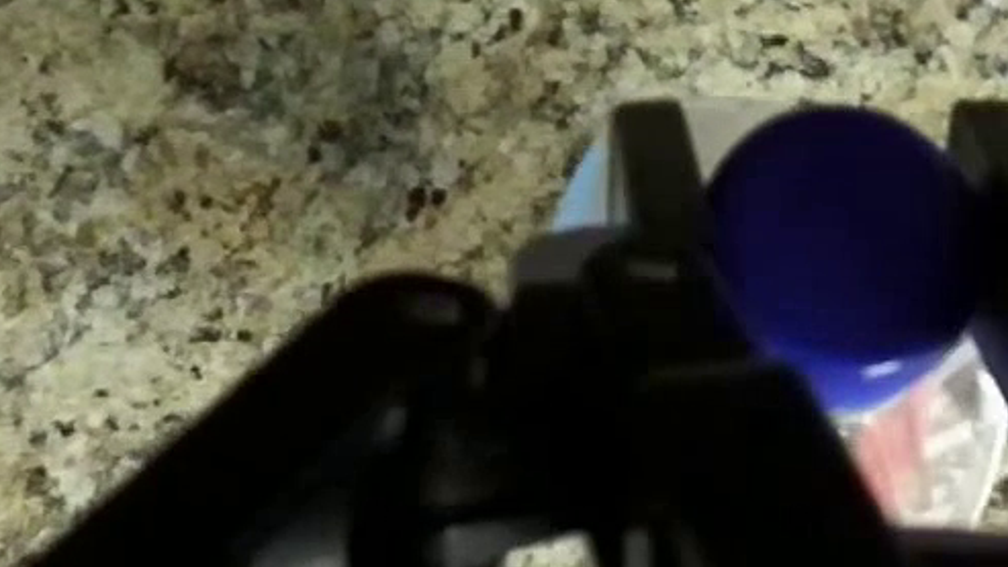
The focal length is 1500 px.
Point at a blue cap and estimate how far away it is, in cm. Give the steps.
Position in the image: (837, 193)
Opposite edges: (767, 124), (929, 368)
Apparent size = sqrt((929 - 767)^2 + (368 - 124)^2) = 293 px
Real size ≈ 2.9 cm
Distance from the camera = focal length * real size / apparent size = 1500 * 2.9 / 293 = 14.8 cm
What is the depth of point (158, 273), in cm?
35.8
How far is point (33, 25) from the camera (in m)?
0.369
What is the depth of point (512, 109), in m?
0.358
